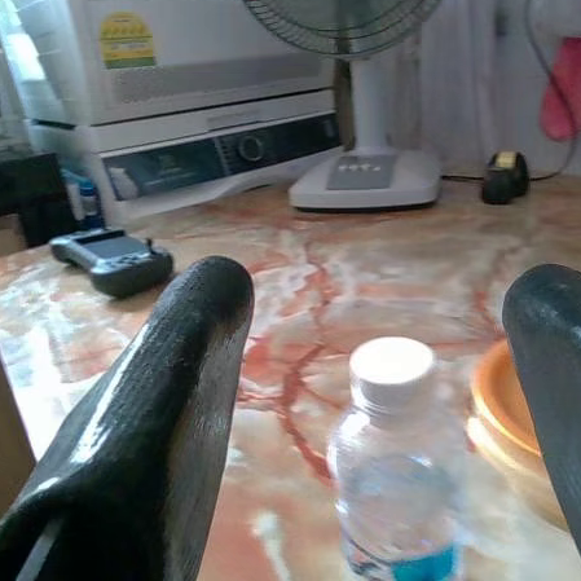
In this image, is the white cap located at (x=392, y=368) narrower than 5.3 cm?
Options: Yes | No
Yes
